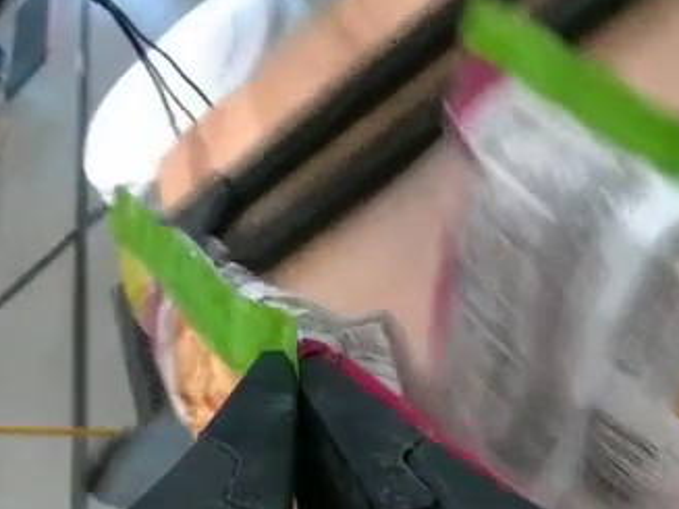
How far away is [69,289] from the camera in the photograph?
2271 mm

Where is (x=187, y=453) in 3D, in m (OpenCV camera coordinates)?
(-0.016, 0.021, 0.068)

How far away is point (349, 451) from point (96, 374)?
2015mm

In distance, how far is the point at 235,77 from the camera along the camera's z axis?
0.962 metres

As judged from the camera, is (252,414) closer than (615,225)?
Yes

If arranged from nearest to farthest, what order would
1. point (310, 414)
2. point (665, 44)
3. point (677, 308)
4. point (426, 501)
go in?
1. point (426, 501)
2. point (310, 414)
3. point (677, 308)
4. point (665, 44)

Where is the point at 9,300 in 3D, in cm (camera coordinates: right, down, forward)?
(-132.1, 18.2, 252.4)

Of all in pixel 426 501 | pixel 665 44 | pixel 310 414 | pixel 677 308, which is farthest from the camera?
pixel 665 44

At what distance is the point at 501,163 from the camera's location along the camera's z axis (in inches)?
5.65

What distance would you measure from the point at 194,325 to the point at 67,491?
1846 mm

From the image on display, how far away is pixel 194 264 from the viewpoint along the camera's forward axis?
13.2 centimetres

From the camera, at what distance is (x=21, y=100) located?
143.72 inches

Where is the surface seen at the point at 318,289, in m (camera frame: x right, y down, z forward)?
(-0.011, 0.017, 0.328)

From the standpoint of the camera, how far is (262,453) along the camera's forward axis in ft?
0.228

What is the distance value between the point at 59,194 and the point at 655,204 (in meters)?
2.867

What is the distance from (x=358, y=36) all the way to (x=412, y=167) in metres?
0.126

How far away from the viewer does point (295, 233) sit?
341mm

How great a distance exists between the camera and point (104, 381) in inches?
74.04

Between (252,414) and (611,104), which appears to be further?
(611,104)

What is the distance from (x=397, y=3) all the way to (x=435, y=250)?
18.1 centimetres

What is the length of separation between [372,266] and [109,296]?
6.375 feet

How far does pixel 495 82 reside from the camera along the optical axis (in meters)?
0.152

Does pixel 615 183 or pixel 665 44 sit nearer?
pixel 615 183
